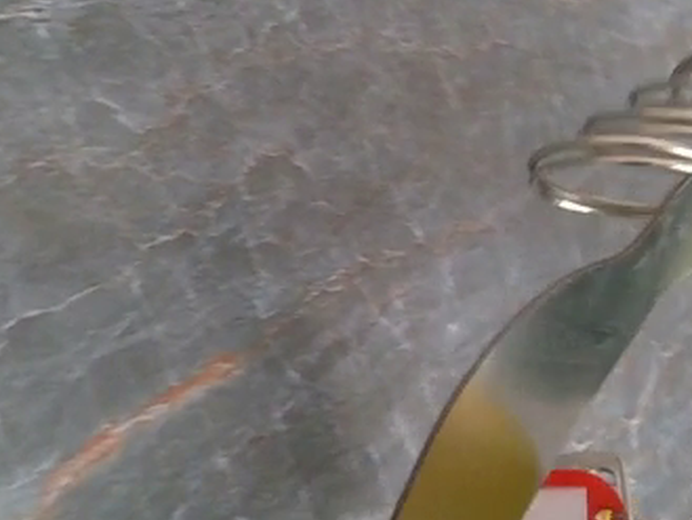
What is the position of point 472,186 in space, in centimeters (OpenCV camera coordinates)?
(3.9, -2.3, 26.2)

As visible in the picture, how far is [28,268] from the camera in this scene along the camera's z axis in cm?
15.6

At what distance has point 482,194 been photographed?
0.27m

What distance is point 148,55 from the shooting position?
17.9cm

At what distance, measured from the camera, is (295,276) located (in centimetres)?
20.6

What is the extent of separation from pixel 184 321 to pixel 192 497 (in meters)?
0.04

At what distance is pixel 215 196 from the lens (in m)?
0.19

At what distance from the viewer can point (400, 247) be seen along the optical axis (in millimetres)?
236

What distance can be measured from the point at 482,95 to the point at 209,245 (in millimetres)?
122

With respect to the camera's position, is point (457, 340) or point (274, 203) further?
point (457, 340)

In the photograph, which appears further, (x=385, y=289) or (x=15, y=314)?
(x=385, y=289)

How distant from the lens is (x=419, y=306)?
0.24 metres

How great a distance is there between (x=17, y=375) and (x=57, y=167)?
4.2 cm

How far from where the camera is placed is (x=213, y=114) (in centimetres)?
19.1

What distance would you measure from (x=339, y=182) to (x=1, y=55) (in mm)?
93

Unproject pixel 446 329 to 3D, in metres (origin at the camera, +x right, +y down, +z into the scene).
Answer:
(0.030, 0.021, 0.249)

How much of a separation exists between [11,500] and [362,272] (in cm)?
10.8

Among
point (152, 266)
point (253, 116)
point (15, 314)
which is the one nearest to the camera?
point (15, 314)

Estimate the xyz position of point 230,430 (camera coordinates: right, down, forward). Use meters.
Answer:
(-0.027, 0.039, 0.188)

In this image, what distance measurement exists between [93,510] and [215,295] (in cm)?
5.3

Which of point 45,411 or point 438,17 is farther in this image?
point 438,17

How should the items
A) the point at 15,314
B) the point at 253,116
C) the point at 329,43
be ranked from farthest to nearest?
the point at 329,43 → the point at 253,116 → the point at 15,314

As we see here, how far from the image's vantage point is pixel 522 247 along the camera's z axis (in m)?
0.28
